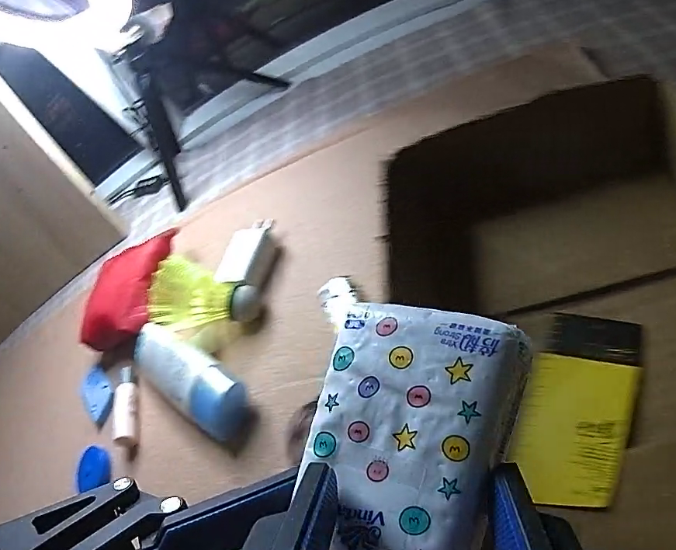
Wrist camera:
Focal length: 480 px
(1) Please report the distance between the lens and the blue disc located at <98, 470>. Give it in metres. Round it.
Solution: About 0.35 metres.
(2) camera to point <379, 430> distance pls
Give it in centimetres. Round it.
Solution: Estimated at 12 centimetres.
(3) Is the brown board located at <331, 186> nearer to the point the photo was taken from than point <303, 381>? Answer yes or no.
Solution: No
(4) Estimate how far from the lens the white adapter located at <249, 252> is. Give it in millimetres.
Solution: Depth: 356 millimetres.
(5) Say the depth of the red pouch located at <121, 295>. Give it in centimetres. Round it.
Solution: About 40 centimetres.
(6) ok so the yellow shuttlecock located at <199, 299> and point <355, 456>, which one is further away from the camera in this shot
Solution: The yellow shuttlecock located at <199, 299> is the more distant one.
